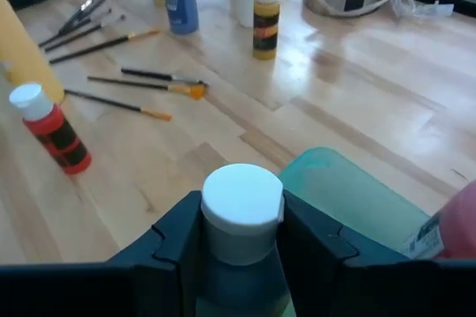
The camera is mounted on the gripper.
Moving the red bottle at (45, 121) the greatest distance sideways to touch a side border, which border, right or left, would it touch? Format: JSON
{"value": "right"}
To keep a tool well away from the yellow bottle at (263, 18), on which side of the white cap at (29, 99) should it wait, right or left in the image? Format: JSON
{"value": "left"}
To find the white cap at (29, 99) in the image after spotting the blue-grey bottle at (182, 14), should I look right or left? Format: JSON
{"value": "left"}
If columns are counted from the image's left edge, is the yellow bottle at (263, 18)'s column number minus the red bottle at (45, 121)'s negative or positive? Format: JSON
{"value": "positive"}
With a dark bar growing down from the image's top, would the red bottle at (45, 121) stay uncovered longer than the yellow bottle at (263, 18)? Format: JSON
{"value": "yes"}
